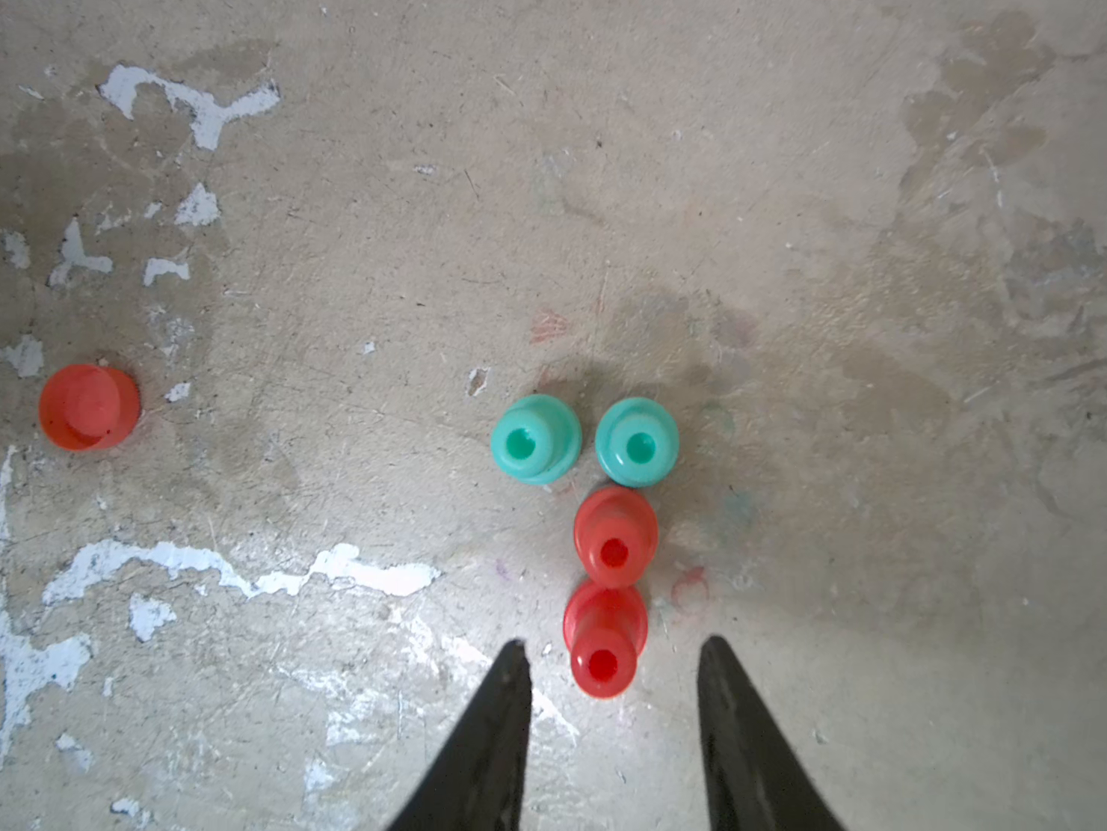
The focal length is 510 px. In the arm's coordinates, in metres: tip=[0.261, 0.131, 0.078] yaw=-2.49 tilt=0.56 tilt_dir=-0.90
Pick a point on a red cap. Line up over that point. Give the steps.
Red cap: pixel (87, 396)
Spot straight below the gripper: (614, 585)
Error right in the picture ≈ -0.173 m
Error up in the picture ≈ 0.050 m
Picture right, in the arm's axes = (cos(yaw), sin(yaw)) = (cos(-2.49), sin(-2.49)) = (-0.795, -0.606)
Picture up, in the arm's axes = (-sin(yaw), cos(yaw)) = (0.606, -0.795)
Move = error right · picture right + error up · picture up = -0.173 · (-0.795, -0.606) + 0.050 · (0.606, -0.795) = (0.168, 0.065) m
New position = tip + move = (0.261, 0.131) + (0.168, 0.065) = (0.429, 0.196) m
Distance to move = √(0.168² + 0.065²) = 0.180 m
Lined up before moving (within 0.02 m)? 0.180 ≥ 0.02, so no
